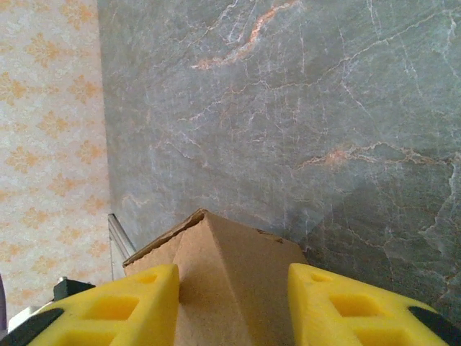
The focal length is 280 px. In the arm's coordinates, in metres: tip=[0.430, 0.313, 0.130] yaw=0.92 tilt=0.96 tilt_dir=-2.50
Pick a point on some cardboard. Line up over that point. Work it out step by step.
Cardboard: at (233, 263)
Where the gripper would land: (234, 276)
Error right in the image ≈ 0.001 m
Error up in the image ≈ 0.006 m
Image right, in the arm's axes = (cos(yaw), sin(yaw)) = (cos(0.92), sin(0.92)) = (0.606, 0.796)
Image up, in the arm's axes = (-sin(yaw), cos(yaw)) = (-0.796, 0.606)
Move = error right × image right + error up × image up = 0.001 × (0.606, 0.796) + 0.006 × (-0.796, 0.606) = (-0.004, 0.004) m
Target = tip + move = (0.430, 0.313) + (-0.004, 0.004) = (0.426, 0.317) m
Distance to move = √((-0.004)² + 0.004²) = 0.006 m
Lined up before the move (within 0.02 m)? 0.006 < 0.02, so yes
